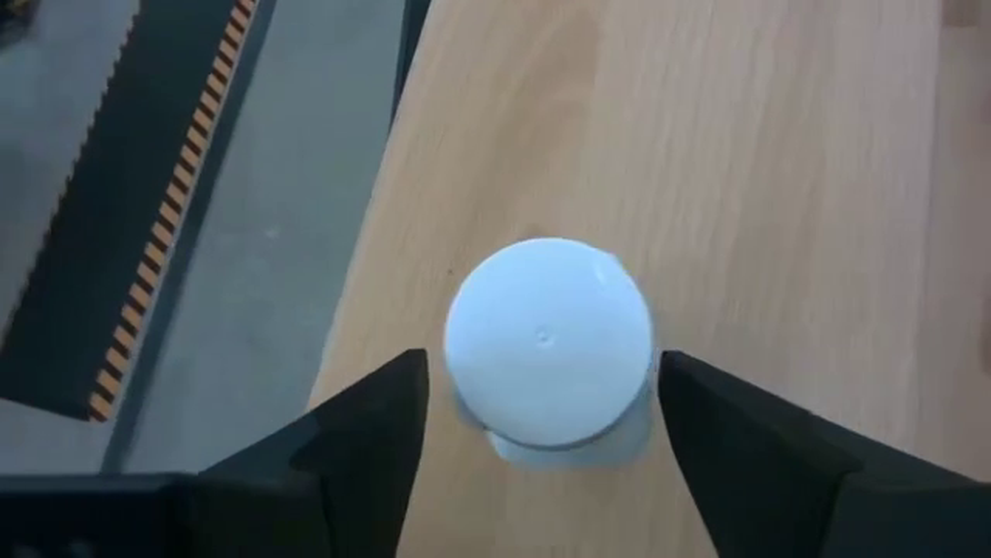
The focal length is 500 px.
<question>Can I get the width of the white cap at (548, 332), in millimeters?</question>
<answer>About 38 mm.</answer>
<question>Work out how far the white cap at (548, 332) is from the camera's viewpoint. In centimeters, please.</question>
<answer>Close to 9.1 cm.</answer>
